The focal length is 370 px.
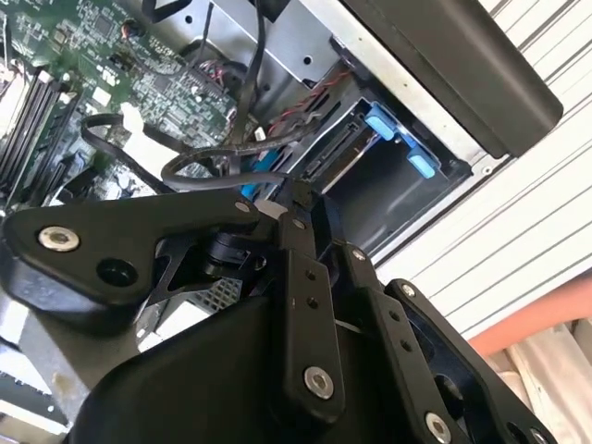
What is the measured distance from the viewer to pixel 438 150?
19.1 cm

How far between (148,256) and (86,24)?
1.004 feet

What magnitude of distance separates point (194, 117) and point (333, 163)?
0.577 feet

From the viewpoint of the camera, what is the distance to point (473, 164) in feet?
0.59

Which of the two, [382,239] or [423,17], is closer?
[423,17]

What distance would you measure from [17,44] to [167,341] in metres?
0.36

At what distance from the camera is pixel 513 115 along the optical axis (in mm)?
167

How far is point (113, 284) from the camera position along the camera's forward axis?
67mm

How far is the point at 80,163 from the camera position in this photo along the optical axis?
13.69 inches

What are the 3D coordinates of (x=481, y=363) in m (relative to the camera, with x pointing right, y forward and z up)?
(0.049, 0.096, -0.038)

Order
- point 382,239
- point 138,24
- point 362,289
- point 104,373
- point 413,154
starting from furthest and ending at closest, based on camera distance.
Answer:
1. point 138,24
2. point 382,239
3. point 413,154
4. point 362,289
5. point 104,373

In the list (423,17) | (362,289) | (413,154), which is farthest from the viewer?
(413,154)

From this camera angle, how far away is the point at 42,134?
0.32m

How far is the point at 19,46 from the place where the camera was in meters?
0.30

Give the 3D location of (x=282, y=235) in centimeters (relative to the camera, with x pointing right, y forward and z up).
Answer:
(-0.4, 10.8, -0.4)

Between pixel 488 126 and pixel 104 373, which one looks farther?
pixel 488 126

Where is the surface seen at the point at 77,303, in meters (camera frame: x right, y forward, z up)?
(-0.037, 0.062, -0.014)

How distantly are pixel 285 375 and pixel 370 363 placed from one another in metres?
0.03

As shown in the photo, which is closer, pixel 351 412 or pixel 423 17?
pixel 351 412

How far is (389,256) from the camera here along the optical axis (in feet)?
0.70

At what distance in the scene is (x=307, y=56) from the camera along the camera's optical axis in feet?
0.73

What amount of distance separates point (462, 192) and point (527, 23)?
8.07 inches

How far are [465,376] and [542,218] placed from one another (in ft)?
1.19
